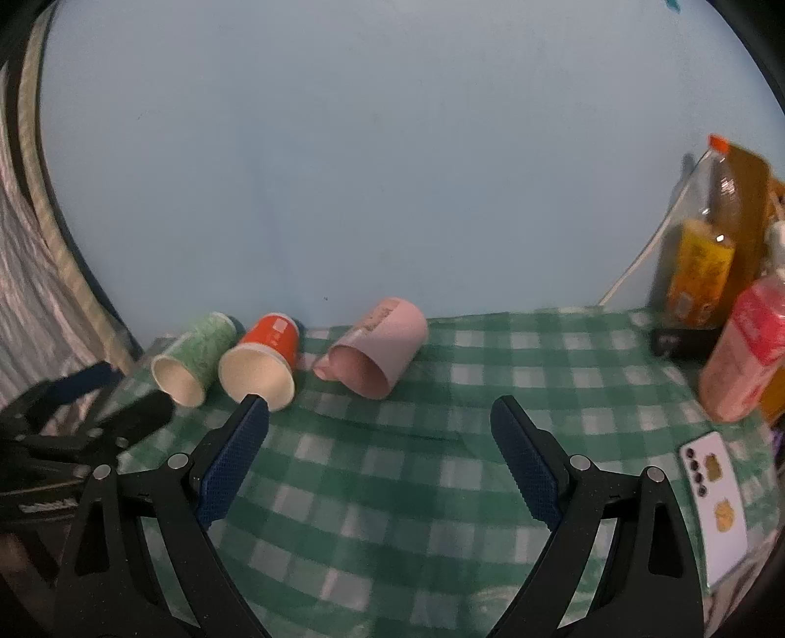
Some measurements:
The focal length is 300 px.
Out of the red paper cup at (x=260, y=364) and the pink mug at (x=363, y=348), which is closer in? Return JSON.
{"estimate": "pink mug"}
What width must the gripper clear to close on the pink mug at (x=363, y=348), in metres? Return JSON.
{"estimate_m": 0.07}
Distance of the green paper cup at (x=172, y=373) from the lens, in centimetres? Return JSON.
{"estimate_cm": 34}
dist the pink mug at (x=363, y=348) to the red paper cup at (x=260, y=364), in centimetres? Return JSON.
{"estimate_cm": 15}
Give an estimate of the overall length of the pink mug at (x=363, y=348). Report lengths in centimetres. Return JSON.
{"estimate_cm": 12}
